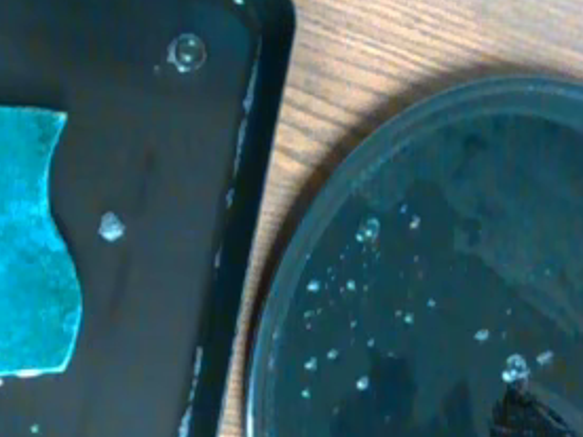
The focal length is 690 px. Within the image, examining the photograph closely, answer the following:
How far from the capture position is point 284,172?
0.369m

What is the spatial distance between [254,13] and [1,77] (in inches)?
5.22

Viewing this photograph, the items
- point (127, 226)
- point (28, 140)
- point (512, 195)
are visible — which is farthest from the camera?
point (512, 195)

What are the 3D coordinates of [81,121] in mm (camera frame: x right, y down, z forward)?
(-102, -47, 322)

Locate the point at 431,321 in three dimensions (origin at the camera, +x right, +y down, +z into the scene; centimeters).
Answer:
(7.7, 5.7, 39.8)

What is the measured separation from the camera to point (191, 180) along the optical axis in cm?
34.4

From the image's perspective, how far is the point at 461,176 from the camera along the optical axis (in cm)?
40.7

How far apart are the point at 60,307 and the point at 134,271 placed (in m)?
0.046

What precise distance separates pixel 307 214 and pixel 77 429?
0.505ft

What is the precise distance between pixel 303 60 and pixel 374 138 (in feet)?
0.190

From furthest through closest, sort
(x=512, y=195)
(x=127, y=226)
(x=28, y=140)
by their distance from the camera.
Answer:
(x=512, y=195)
(x=127, y=226)
(x=28, y=140)

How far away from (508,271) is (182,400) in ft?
0.671

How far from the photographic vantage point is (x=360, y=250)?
38.0 centimetres

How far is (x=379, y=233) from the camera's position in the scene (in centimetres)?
38.5

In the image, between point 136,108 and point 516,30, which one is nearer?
point 136,108

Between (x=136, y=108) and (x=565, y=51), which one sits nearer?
(x=136, y=108)

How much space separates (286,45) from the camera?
13.35 inches

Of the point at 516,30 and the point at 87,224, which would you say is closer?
the point at 87,224

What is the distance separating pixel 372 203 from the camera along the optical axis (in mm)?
383

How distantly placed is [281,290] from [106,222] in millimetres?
96

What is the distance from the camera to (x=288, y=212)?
0.370 meters

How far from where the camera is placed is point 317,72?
0.379 meters

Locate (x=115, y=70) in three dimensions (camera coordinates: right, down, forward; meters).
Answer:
(-0.087, -0.073, 0.328)
